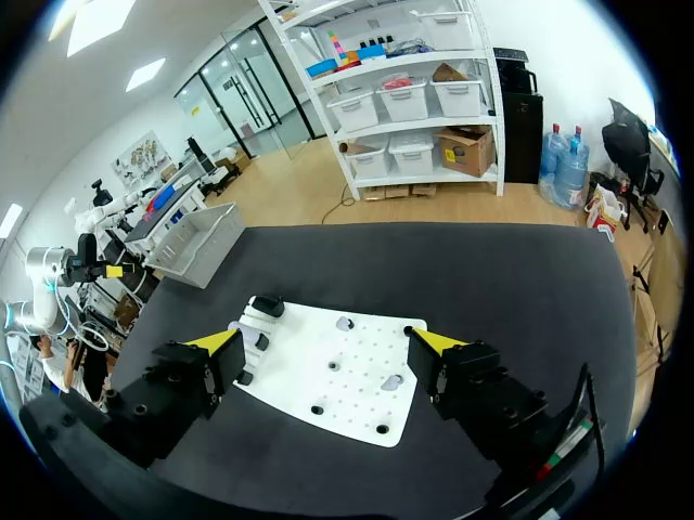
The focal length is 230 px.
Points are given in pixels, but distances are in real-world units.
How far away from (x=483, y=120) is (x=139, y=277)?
3.771 meters

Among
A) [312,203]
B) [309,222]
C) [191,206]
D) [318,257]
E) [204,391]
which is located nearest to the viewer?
[204,391]

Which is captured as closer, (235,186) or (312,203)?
(312,203)

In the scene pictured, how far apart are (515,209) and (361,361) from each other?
5.155 feet

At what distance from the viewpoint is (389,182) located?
1.615 m

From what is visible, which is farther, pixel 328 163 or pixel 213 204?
pixel 213 204

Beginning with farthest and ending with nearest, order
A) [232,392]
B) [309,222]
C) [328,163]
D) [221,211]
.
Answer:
[328,163]
[309,222]
[221,211]
[232,392]

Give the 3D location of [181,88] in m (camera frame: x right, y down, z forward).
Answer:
(-3.125, -3.388, 3.004)

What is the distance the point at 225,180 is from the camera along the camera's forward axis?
3.566m

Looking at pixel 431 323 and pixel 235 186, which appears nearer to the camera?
pixel 431 323

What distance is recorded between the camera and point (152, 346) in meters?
0.424

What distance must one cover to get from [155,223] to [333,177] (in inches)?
67.86

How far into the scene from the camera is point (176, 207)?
142.6 cm

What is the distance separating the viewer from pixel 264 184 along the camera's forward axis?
285.8 cm

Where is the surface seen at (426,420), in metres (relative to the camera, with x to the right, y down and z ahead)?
(0.099, 0.179, 0.180)

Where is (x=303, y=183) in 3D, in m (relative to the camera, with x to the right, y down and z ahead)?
(-0.334, -0.758, 2.433)

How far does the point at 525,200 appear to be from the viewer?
1176 millimetres

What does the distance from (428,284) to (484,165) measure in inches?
56.46

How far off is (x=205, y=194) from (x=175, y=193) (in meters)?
2.143

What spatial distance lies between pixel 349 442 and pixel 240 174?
4.235 metres

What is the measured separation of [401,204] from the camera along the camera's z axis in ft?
5.299

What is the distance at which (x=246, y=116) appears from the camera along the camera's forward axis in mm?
3485

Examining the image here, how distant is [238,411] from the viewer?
255 millimetres
